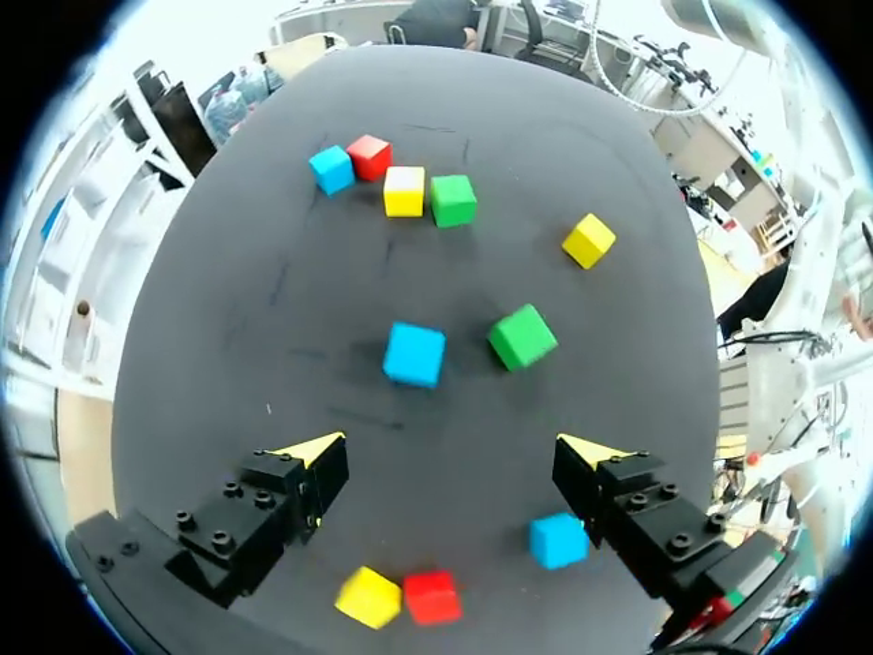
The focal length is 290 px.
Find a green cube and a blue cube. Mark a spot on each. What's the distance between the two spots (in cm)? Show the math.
Green cube: pixel (520, 337), depth ≈ 17.5 cm
Blue cube: pixel (413, 355), depth ≈ 16.6 cm
Gap in the image plane ≈ 6.5 cm
Depth gap = 17.5 - 16.6 = 0.9 cm
Distance = √(gap in the image plane² + depth gap²) = √(6.5² + 0.9²) = 6.6 cm
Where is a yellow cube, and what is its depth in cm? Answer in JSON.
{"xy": [589, 239], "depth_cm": 20.4}
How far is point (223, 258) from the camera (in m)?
0.199
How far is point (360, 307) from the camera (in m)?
0.201
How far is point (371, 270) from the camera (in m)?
0.209
